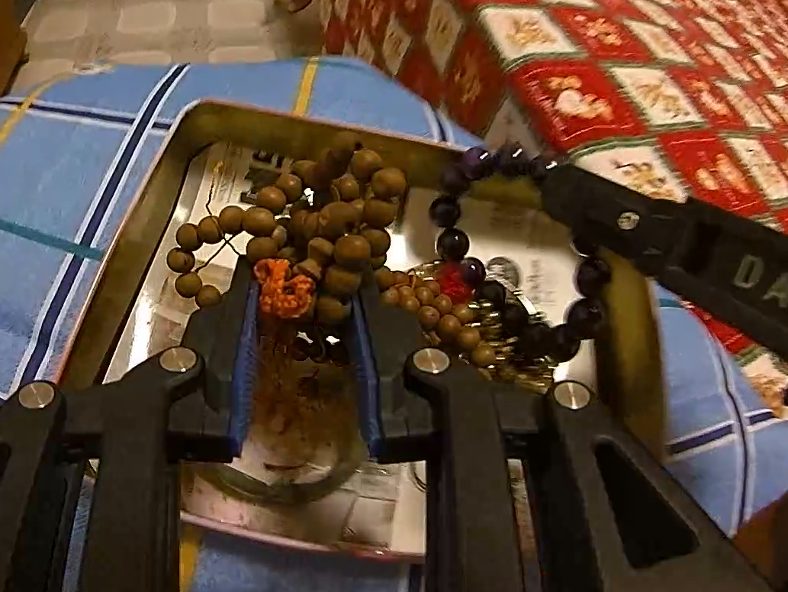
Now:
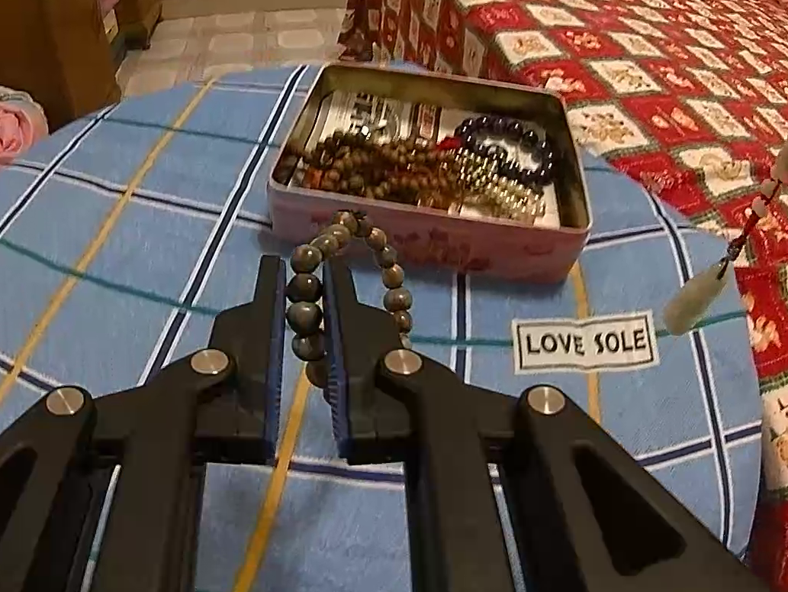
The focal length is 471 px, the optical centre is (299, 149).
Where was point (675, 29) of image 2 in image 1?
[687, 18]
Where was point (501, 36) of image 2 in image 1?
[488, 12]
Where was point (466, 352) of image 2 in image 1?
out of view
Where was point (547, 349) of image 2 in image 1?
out of view
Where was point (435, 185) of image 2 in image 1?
hidden
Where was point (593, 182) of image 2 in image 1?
hidden
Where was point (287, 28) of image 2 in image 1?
out of view
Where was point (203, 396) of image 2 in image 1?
on the gripper
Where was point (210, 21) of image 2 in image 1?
out of view
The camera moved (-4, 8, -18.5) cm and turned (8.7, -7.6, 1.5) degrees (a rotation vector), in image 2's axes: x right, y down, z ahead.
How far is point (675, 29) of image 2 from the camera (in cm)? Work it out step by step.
Same point in image 1: (687, 18)
Lens distortion: too large to triangulate
Depth by eye ≈ 65.5 cm
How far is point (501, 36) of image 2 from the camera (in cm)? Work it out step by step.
Same point in image 1: (488, 12)
Lens distortion: too large to triangulate
Depth by eye ≈ 58.9 cm
